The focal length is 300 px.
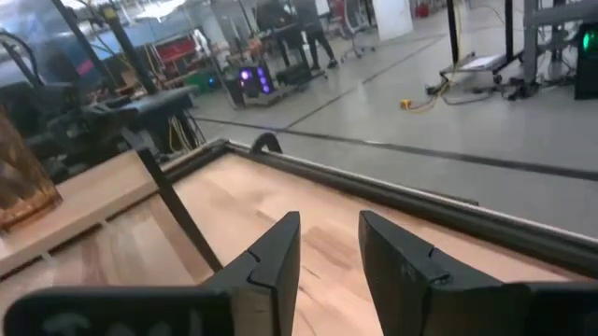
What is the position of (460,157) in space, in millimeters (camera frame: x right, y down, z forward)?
(1000, -74, 1875)

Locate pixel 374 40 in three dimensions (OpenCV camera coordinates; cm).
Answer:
(145.5, -250.6, 587.5)

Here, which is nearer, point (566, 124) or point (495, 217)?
point (495, 217)

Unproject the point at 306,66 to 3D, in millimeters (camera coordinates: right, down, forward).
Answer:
(116, -1601, 4726)

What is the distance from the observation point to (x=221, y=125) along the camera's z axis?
14.700 feet

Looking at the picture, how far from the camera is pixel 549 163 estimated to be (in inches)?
61.13

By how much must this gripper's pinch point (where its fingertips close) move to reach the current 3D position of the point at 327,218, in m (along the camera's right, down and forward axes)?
(0.026, 0.046, 0.284)

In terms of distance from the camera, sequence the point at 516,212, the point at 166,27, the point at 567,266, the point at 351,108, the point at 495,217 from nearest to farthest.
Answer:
the point at 567,266 < the point at 495,217 < the point at 516,212 < the point at 351,108 < the point at 166,27

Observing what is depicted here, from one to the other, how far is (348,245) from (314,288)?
0.07 metres

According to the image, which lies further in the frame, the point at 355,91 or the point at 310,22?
the point at 310,22

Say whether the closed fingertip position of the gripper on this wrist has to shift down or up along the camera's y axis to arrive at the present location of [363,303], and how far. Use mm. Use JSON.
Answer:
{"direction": "down", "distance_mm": 102}

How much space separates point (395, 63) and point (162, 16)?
3499 mm

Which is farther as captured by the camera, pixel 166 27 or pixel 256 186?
pixel 166 27

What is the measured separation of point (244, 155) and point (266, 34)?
430.8cm

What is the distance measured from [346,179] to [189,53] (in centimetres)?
493.4

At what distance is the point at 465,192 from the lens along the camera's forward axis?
61.94 inches

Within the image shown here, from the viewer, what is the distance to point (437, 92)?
114.95 inches

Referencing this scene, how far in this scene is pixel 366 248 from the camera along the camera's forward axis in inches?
3.73

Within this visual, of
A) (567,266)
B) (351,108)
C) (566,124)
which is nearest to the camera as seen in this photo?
(567,266)

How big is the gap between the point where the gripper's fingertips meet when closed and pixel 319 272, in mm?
229

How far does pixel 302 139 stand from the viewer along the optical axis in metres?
3.05

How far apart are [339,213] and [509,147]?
1846 millimetres

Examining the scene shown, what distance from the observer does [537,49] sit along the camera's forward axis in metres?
2.27

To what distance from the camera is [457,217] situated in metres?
0.30

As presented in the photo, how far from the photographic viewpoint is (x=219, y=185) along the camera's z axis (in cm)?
60.5

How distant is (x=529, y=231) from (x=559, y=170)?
163.2cm

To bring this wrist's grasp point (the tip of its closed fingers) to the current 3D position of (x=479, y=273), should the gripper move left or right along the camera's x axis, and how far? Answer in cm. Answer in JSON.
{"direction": "right", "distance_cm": 2.7}
